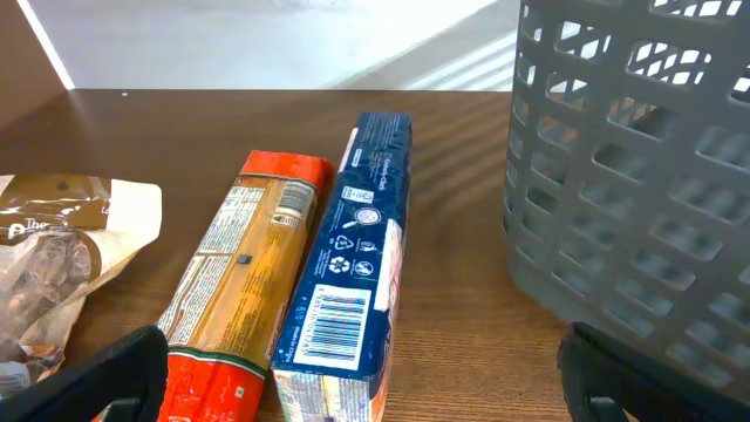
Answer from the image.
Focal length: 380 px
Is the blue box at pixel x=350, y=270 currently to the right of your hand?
No.
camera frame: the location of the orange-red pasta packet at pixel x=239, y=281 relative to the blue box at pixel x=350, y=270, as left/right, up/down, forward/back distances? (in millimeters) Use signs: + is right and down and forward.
-81, +15, +46
